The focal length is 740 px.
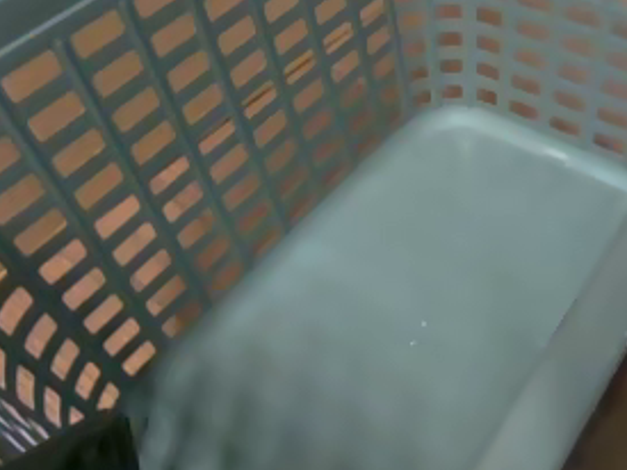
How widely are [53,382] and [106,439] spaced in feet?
1.106

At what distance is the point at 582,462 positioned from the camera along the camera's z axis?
16.27 inches

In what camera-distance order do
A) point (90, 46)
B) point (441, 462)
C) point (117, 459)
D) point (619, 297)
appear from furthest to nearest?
point (441, 462) → point (90, 46) → point (619, 297) → point (117, 459)

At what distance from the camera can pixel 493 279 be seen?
476 millimetres

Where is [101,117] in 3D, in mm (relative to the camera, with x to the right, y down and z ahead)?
(-98, -56, 369)

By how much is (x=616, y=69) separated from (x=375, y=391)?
0.252 metres

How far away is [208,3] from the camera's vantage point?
0.397 m

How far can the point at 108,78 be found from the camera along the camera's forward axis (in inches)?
14.42

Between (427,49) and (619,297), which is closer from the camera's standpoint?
(619,297)

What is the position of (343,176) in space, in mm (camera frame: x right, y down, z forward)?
(23, -42, 537)

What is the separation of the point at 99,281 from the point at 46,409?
7.0 cm

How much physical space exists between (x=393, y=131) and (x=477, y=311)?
16.2 cm

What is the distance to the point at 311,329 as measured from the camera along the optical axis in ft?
1.583

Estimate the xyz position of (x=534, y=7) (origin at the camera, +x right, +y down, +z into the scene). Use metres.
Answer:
(0.145, -0.149, 0.463)

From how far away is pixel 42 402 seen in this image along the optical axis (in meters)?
0.404

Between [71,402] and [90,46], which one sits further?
[71,402]

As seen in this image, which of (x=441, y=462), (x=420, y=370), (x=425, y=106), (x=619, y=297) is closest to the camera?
(x=619, y=297)

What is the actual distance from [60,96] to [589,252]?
0.327 meters

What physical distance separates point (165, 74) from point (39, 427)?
0.616 ft

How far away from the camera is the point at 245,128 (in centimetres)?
44.2

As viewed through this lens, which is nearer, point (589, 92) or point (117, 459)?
point (117, 459)

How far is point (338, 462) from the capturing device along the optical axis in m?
0.427

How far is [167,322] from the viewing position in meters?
0.481
